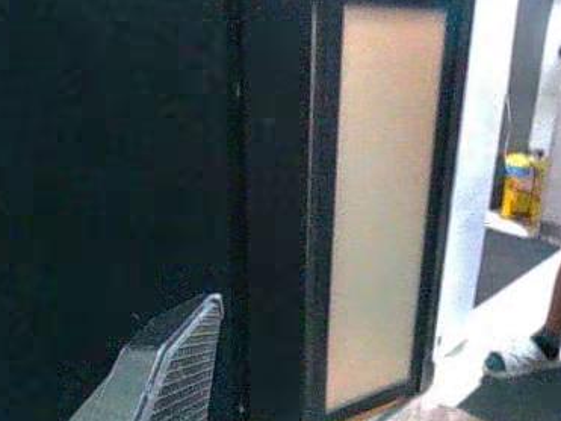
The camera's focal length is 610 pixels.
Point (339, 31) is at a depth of 41.2 inches.
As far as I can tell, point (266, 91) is 24.3 inches from the camera.
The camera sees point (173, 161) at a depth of 22.3 inches.
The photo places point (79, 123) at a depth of 19.8 inches.
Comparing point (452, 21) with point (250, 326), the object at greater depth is point (452, 21).
